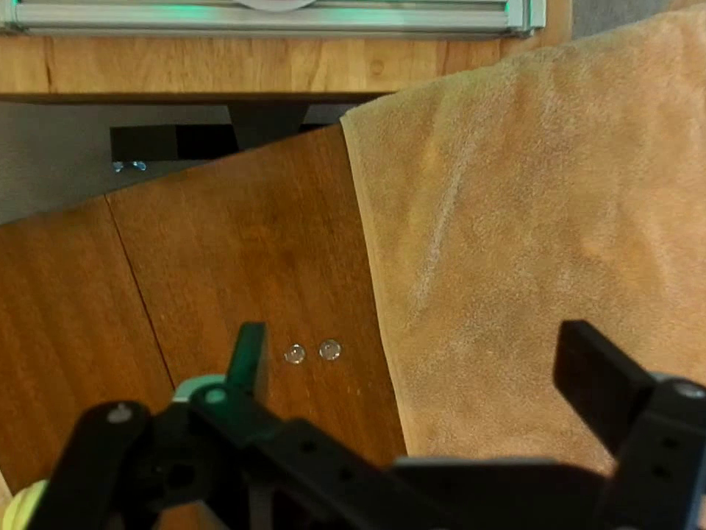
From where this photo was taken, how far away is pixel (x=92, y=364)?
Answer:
0.492 m
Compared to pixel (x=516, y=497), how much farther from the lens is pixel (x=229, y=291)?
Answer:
0.418 m
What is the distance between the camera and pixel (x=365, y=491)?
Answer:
0.081 m
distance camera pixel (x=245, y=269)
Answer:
0.509 m
